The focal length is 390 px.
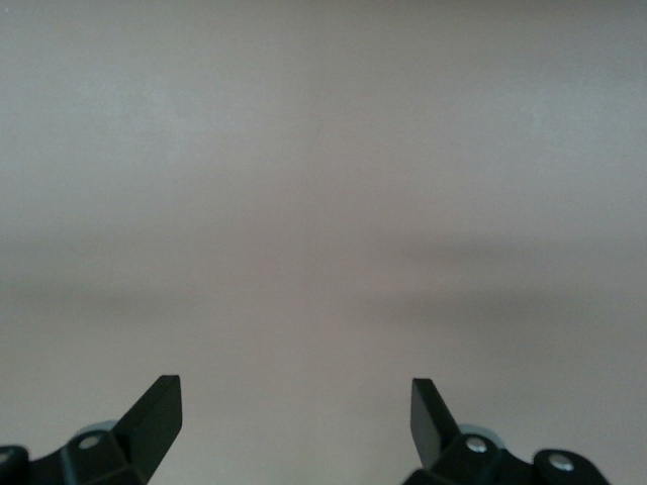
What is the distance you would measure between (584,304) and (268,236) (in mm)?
453

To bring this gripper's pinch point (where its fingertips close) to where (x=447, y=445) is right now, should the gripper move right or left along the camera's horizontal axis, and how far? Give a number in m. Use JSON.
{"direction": "right", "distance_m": 0.046}

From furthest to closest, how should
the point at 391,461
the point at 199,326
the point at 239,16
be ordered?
the point at 391,461
the point at 199,326
the point at 239,16

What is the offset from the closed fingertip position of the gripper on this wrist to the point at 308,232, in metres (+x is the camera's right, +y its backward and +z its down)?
(-0.013, -0.366, -0.075)

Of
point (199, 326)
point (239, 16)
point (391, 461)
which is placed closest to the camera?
point (239, 16)

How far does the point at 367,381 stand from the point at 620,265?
388mm

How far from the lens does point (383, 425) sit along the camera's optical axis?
1.910 feet

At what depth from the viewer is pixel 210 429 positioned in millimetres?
585

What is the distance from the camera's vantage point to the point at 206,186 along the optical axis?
51.9cm

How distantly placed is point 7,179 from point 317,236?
0.421 metres

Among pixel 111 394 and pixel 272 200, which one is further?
pixel 111 394

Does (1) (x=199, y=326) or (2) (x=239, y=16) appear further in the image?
(1) (x=199, y=326)

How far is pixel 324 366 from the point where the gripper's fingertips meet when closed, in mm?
418

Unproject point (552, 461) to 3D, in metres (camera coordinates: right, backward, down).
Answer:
(0.056, -0.096, 0.054)

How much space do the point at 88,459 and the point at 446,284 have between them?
1.639 ft

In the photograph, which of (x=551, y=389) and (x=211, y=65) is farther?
(x=551, y=389)

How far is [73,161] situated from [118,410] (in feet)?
1.200

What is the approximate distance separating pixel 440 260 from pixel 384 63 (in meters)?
0.268

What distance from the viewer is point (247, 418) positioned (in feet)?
1.905

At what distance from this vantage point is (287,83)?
0.496 metres

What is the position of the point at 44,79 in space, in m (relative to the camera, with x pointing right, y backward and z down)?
(-0.359, -0.494, -0.210)

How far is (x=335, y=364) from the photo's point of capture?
1.852ft

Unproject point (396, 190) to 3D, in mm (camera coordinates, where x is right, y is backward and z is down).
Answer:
(94, -521, -71)

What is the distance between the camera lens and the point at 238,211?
52.5cm

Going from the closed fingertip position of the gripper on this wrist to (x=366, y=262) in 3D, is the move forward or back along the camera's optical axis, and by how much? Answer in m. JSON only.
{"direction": "forward", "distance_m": 0.375}

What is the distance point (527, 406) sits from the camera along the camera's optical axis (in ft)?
1.883

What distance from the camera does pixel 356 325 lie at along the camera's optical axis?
0.554m
